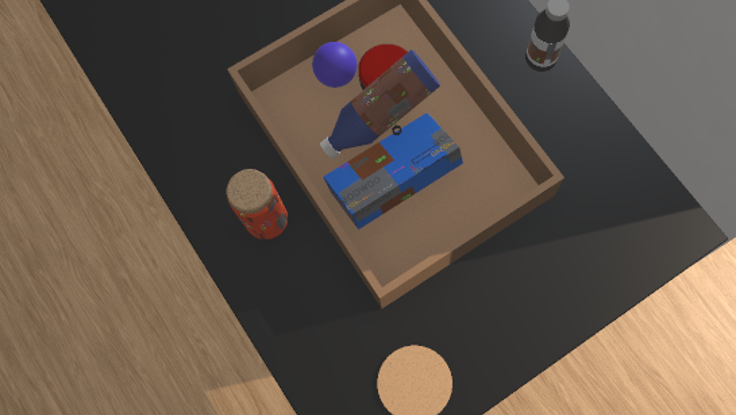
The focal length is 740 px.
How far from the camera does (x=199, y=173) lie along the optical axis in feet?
3.66

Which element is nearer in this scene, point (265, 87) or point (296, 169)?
point (296, 169)

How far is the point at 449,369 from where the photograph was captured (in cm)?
100.2

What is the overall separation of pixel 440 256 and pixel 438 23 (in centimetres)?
34.8

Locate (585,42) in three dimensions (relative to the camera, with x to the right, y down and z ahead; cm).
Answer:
(42.5, -32.2, 145.1)

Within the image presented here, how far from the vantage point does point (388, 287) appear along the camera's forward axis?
3.182 feet

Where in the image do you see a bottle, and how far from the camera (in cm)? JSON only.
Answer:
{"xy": [548, 35], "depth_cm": 104.5}

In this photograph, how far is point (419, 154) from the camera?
1.04 m

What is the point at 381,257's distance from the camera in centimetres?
105.7

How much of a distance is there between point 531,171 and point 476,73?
0.16 metres

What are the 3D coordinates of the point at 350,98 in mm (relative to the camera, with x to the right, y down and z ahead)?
(-26, -166, 1137)

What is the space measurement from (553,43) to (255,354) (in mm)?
1048

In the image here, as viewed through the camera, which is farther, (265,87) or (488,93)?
(265,87)

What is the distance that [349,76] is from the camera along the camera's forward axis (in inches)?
43.42

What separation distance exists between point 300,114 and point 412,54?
205 millimetres

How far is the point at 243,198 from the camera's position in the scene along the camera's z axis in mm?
959

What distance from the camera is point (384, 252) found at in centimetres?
105.9
